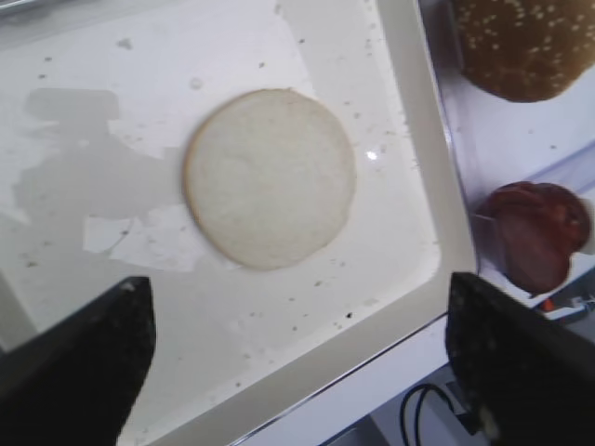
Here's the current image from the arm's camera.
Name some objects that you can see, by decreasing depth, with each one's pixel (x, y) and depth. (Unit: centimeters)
- white tray: [496, 142], 31.5 cm
- dark red toy food: [539, 227], 26.4 cm
- beige round disc: [270, 178], 24.9 cm
- brown bread bun: [513, 50], 22.6 cm
- white tray: [101, 101], 21.1 cm

